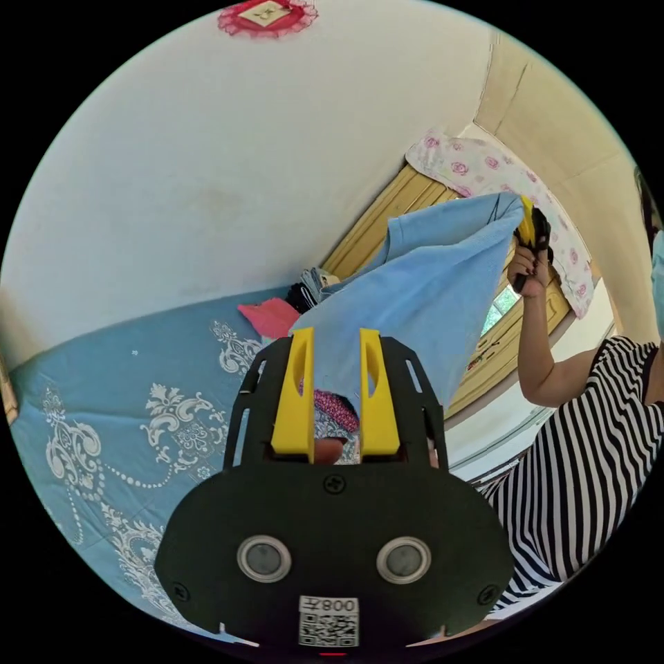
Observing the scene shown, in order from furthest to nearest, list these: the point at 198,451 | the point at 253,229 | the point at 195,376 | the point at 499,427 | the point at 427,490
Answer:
1. the point at 499,427
2. the point at 253,229
3. the point at 195,376
4. the point at 198,451
5. the point at 427,490

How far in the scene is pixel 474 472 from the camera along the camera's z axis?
164.2cm

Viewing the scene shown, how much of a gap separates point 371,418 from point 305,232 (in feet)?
4.009

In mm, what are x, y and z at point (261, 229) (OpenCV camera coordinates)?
(-350, -514, 791)

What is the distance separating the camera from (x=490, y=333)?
53.22 inches

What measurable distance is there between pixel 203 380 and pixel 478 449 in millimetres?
2525

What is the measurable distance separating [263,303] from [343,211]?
83.3 cm

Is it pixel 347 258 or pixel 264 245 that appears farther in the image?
pixel 347 258

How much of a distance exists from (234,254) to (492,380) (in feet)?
7.197

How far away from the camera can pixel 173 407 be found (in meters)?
0.459

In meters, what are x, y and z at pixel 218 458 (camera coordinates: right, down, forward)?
(-0.361, 0.368, 0.460)

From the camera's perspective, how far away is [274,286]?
129.1 centimetres

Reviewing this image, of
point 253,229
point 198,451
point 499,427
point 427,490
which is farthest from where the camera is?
point 499,427

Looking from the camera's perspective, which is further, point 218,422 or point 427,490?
point 218,422

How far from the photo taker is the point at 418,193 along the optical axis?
3.763 feet

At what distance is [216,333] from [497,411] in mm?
2332

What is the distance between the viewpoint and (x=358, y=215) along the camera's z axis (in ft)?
4.477

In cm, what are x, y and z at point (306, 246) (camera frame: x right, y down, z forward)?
(-20.0, -61.3, 120.4)

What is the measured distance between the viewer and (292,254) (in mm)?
1159

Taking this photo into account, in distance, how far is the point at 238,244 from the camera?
75.2cm

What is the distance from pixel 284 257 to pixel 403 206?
0.980 metres

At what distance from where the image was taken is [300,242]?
1115 mm

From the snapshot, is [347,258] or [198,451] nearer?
[198,451]
